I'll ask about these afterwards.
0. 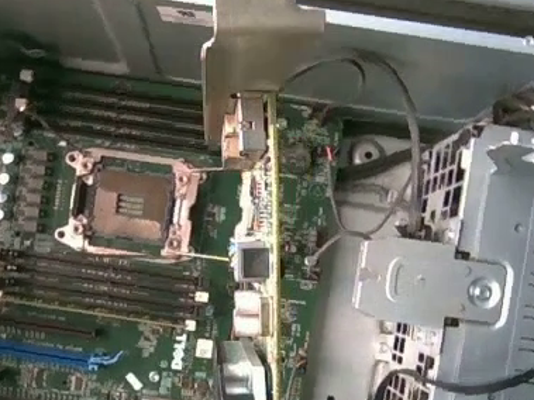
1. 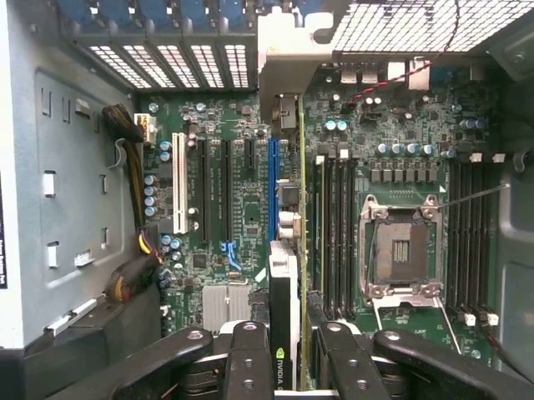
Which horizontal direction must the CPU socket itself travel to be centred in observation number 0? Right
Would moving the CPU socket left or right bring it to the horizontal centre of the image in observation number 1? Left
